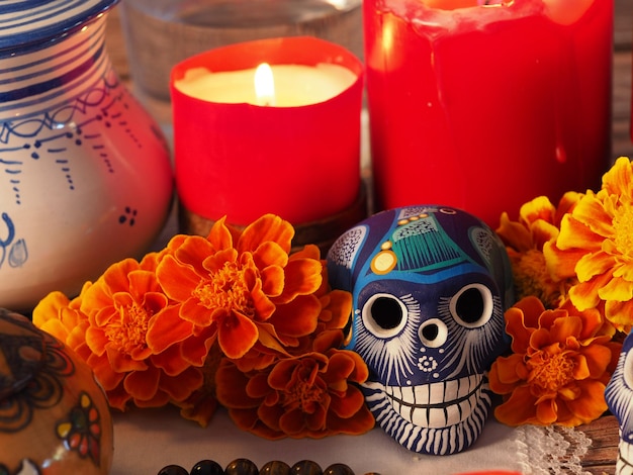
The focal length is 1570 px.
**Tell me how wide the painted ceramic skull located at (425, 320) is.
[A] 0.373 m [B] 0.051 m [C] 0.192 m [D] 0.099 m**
[B]

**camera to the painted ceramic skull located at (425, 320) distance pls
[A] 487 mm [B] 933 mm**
[A]

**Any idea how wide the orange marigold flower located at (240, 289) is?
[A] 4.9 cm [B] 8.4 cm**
[A]

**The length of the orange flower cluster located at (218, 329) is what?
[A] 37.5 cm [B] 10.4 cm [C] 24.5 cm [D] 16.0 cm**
[B]

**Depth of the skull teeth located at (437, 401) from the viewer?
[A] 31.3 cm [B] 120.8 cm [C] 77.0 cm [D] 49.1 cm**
[D]

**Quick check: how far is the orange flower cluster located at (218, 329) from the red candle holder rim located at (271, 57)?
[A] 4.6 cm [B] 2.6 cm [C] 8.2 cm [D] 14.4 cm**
[D]

